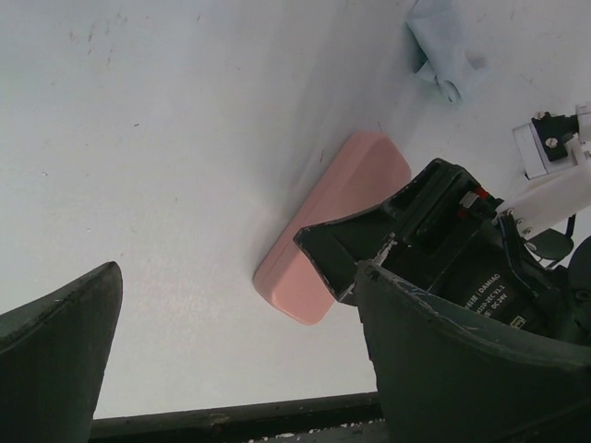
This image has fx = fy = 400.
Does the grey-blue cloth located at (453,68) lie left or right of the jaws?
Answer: That's right.
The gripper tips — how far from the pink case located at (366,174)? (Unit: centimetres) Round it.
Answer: Around 20 cm to the pink case located at (366,174).
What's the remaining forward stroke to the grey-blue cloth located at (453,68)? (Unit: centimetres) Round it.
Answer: 24 cm more.
